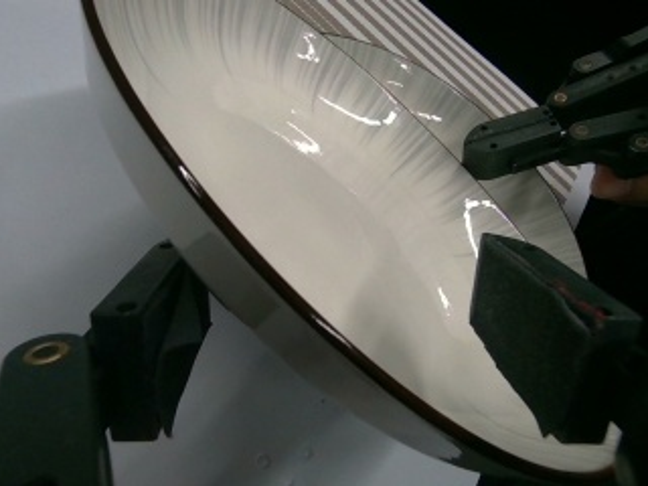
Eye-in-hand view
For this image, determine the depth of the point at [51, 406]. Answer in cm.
5.3cm.
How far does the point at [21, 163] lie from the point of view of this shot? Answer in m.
0.147m.
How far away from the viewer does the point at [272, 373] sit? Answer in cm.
15.0cm.
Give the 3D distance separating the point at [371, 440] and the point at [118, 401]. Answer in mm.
109mm.
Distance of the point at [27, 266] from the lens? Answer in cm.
13.0cm.
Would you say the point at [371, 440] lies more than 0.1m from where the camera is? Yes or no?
Yes.
